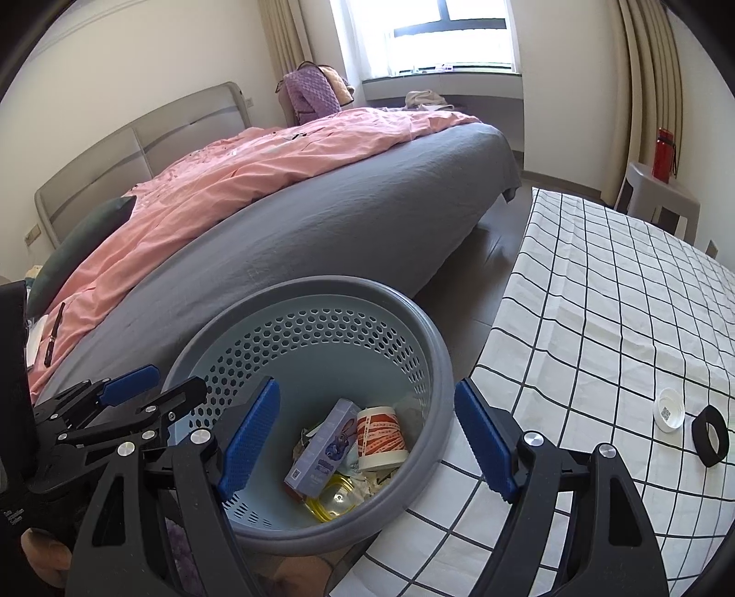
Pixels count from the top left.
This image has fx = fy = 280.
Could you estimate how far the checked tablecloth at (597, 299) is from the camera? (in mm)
226
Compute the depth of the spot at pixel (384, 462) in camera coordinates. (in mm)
303
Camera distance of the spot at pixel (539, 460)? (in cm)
5.9
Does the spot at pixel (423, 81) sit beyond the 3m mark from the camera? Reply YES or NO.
NO
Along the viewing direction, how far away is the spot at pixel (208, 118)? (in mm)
1571
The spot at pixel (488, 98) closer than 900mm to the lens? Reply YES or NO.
NO
